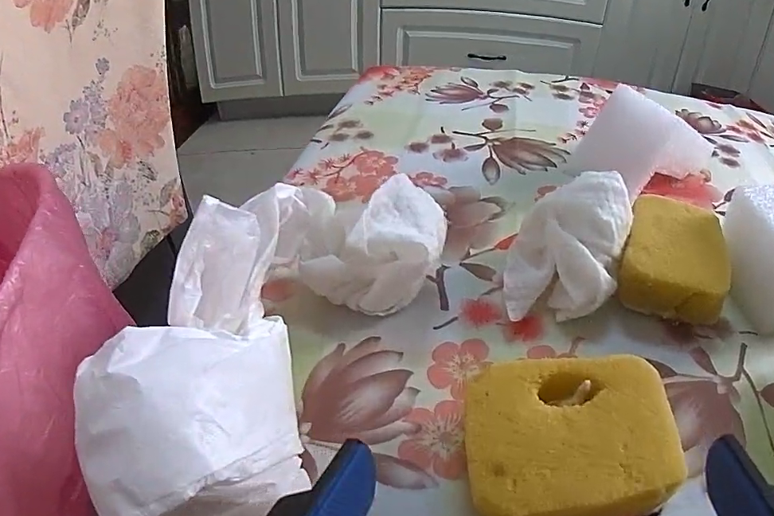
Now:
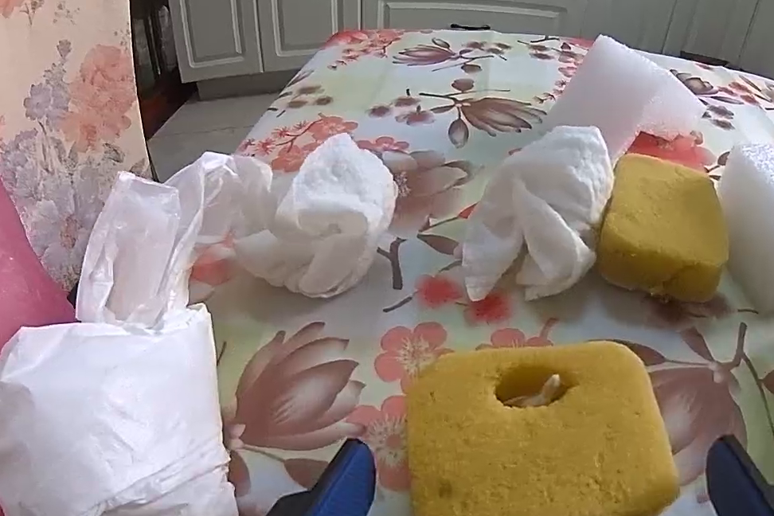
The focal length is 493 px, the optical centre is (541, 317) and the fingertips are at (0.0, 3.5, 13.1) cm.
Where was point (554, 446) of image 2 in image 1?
[587, 437]
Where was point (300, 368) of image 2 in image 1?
[360, 375]
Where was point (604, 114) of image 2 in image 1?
[623, 158]
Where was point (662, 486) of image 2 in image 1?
[674, 472]
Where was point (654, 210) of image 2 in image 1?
[666, 244]
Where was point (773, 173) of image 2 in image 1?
[770, 211]
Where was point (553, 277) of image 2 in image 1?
[581, 302]
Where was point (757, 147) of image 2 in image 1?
[758, 187]
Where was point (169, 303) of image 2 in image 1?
[250, 314]
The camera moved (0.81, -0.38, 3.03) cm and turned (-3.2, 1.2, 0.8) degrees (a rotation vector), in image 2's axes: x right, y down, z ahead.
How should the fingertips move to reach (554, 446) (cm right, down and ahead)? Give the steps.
In image 1: (587, 437)
Lens distortion: small
With the camera's turn undone = (587, 437) rotated by (3.2, -1.2, -0.8) degrees = (578, 407)
Parallax in y = 407 - 446 = -39 px
Pixels from centre = 407 - 317 = 90 px
Depth = (focal length · move down - pixels from centre · move ahead) / parallax = (493 · (-0.38) - 90 · 3.03) / (-39) = (-187.34 - 272.7) / (-39) = -460.04 / (-39) = 11.8 cm
Right of the camera = (x - centre x) · depth / focal length = (554 - 541) · 11.8 / 493 = 0.3 cm
Down from the camera = (y - centre y) · depth / focal length = (446 - 317) · 11.8 / 493 = 3.1 cm
Offset = (right, down, depth) - fingertips = (0.3, 3.1, 11.8) - (0.0, 3.5, 13.1) = (0.3, -0.4, -1.3) cm
Between the fingers? yes
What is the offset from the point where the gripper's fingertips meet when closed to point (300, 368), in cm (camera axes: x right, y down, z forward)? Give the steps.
In image 1: (360, 375)
Lens distortion: too large to triangulate
Depth by eye ≈ 15.6 cm
Right of the camera ≈ -8.4 cm
Down from the camera ≈ 1.8 cm
Offset = (right, down, depth) - fingertips = (-8.4, 1.8, 15.6) - (0.0, 3.5, 13.1) = (-8.4, -1.7, 2.5) cm
Between the fingers? no
